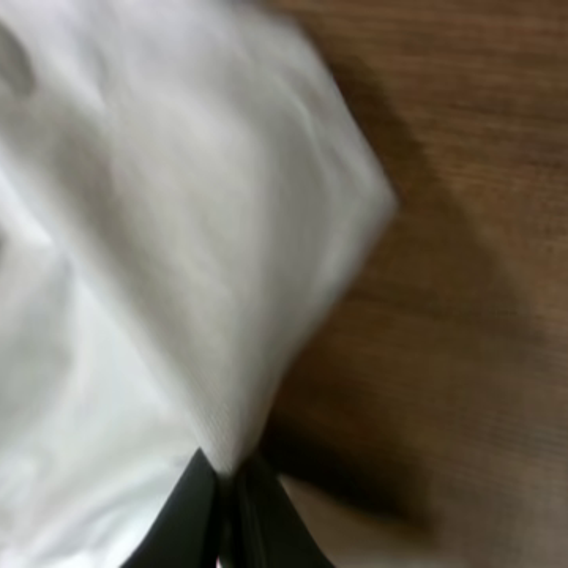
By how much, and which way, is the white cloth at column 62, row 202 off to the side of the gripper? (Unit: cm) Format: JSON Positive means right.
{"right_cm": -6.2}
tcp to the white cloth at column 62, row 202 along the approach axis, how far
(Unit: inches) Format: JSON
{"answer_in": 4.4}
